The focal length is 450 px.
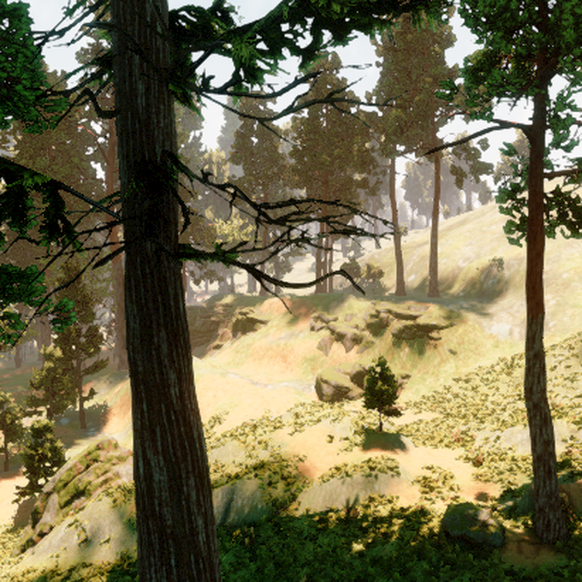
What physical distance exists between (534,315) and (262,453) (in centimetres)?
1500

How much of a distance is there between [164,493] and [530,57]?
50.3 feet

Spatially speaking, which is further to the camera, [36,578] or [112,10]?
[36,578]

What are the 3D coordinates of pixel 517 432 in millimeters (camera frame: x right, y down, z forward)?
(10580, 6442, 21167)

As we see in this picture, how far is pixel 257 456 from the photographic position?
23.0 m

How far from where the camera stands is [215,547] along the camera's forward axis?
11.7m

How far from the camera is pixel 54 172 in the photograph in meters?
56.1

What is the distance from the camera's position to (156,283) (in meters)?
10.7

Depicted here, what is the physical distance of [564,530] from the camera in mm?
12805

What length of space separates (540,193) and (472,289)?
131 feet

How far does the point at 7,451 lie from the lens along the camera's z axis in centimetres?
4372

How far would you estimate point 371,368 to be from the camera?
70.8 ft

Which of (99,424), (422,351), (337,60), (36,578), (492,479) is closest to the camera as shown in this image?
(492,479)

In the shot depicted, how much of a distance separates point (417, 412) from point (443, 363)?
653 cm

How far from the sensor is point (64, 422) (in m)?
49.2

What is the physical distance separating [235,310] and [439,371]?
30.2 meters

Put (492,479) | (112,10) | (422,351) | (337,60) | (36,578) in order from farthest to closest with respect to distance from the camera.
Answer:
(337,60) → (422,351) → (36,578) → (492,479) → (112,10)

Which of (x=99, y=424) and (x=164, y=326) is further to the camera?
(x=99, y=424)

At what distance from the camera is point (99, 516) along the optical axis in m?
22.6

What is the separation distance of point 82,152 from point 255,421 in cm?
5071

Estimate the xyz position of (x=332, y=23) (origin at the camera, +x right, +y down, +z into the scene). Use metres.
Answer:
(1.26, -8.13, 12.80)

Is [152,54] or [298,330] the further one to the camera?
[298,330]

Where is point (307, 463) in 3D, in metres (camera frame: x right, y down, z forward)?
(0.85, 7.39, 20.85)
